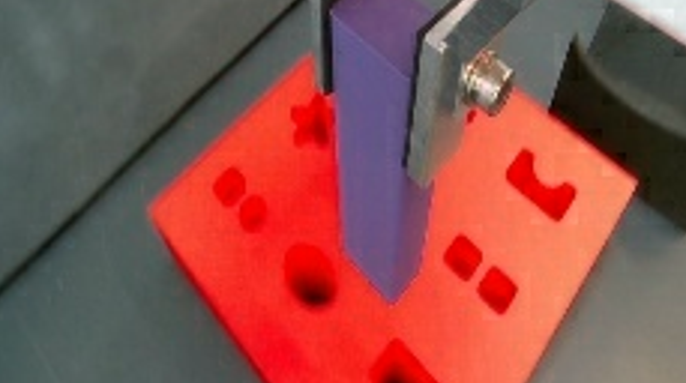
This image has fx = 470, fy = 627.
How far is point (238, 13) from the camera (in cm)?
42.9
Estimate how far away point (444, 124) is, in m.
0.131
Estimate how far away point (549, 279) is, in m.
0.273
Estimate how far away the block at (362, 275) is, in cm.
27.7
